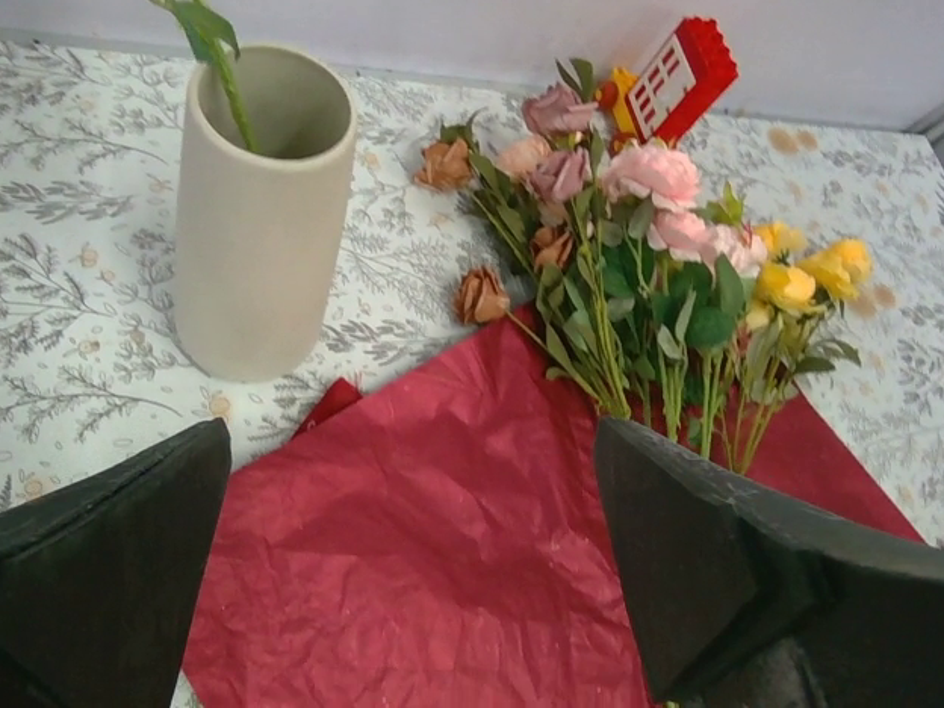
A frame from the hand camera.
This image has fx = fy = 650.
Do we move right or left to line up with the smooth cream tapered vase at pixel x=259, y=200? Left
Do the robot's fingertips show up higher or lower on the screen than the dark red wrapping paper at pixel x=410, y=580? Higher
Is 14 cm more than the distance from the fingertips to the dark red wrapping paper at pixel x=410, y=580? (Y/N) N
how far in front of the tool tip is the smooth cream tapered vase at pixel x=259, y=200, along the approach 146 mm
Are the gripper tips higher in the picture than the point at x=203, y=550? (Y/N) Y
